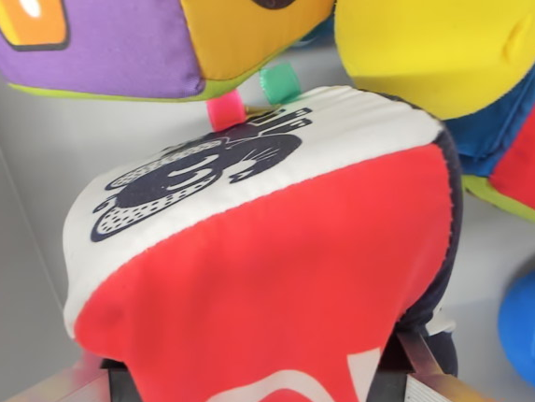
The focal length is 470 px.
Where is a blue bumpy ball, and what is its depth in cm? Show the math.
Position in the image: (527, 314)
Edge pixels: (527, 276), (527, 380)
Size in the image = 380 - 276 = 104 px
Physical size ≈ 4.6 cm
Distance from the camera = focal length * physical size / size in the image = 470 * 4.6 / 104 = 20.8 cm
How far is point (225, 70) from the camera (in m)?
0.111
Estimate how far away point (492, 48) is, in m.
0.120
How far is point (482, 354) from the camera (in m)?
0.252
